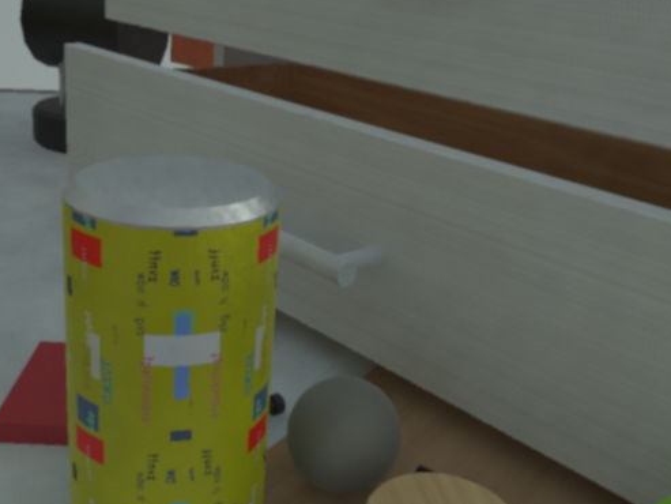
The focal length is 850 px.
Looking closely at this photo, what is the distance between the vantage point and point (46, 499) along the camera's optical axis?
30.1 centimetres

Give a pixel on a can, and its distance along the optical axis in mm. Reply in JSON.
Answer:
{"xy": [168, 354], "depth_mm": 240}

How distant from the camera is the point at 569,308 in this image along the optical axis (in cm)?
30.8

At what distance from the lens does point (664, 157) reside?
0.474 m

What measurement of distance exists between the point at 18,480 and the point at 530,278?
0.669 feet

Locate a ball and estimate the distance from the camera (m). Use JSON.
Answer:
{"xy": [343, 435], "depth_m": 0.295}

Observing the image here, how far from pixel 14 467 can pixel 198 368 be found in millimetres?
119

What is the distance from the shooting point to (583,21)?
31.6cm

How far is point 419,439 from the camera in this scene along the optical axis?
1.171 ft

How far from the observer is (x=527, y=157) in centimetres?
53.9

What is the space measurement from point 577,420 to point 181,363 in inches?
6.08

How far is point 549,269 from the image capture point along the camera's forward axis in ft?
1.020

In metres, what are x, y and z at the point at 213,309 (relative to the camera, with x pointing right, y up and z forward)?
(-0.035, -0.016, 0.240)

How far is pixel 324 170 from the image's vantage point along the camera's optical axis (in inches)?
15.32

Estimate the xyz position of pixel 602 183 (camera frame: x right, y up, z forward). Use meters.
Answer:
(0.158, 0.041, 0.505)
